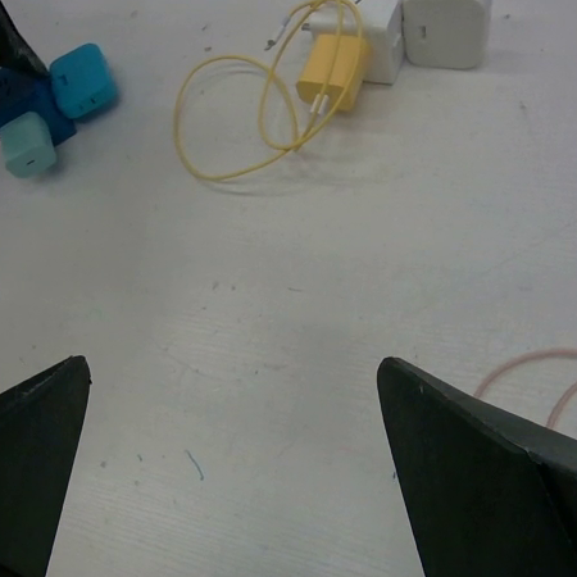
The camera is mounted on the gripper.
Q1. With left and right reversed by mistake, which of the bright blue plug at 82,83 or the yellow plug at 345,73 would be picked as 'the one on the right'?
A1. the bright blue plug

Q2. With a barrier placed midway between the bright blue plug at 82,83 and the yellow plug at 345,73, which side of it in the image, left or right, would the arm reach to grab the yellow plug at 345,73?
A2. right

